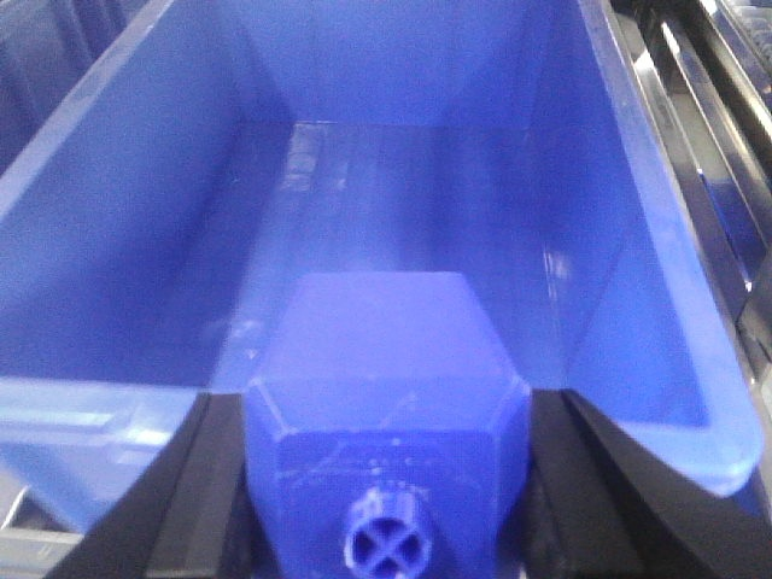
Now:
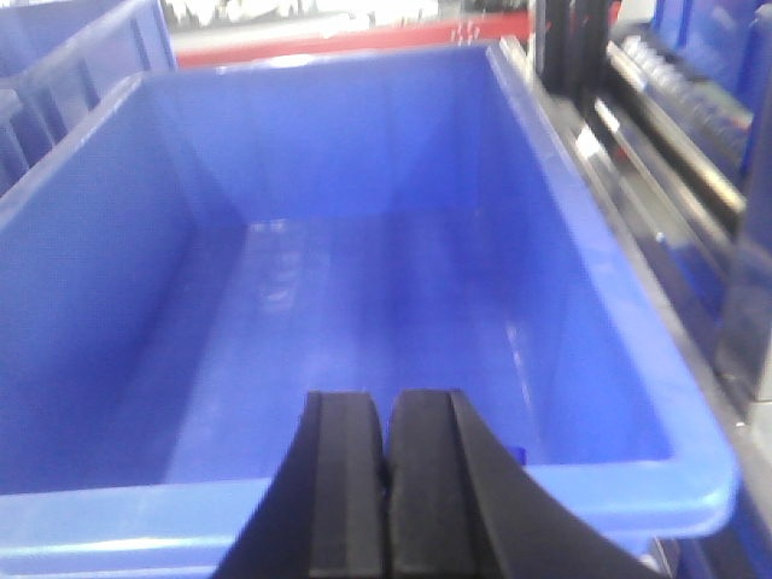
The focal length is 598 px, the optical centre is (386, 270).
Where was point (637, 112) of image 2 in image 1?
[701, 40]
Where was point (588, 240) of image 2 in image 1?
[654, 203]
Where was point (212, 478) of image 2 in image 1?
hidden
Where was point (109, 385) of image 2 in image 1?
[166, 270]
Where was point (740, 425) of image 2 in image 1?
[752, 382]
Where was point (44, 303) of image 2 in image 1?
[115, 191]
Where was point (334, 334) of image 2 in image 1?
[377, 246]
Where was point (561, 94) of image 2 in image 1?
[627, 14]
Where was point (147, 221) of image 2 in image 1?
[203, 110]
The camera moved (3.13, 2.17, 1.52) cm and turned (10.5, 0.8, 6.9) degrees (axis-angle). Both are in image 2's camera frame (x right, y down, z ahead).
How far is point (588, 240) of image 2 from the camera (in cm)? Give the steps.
Same point in image 1: (654, 203)
Lens distortion: small
Without the rotation = (654, 203) rotated by (-10.5, -0.8, -6.9) degrees = (639, 282)
Parallax in x = 639 - 588 = 51 px
Pixels from centre = 639 - 386 = 253 px
Depth = (focal length * move right - pixels from centre * move ahead) / parallax = (598 * 3.13 - 253 * 1.52) / 51 = (1871.74 - 384.56) / 51 = 1487.18 / 51 = 29.2 cm
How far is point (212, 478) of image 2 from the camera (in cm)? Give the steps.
Same point in image 1: hidden, so can't triangulate
Depth by eye ~ 39.3 cm
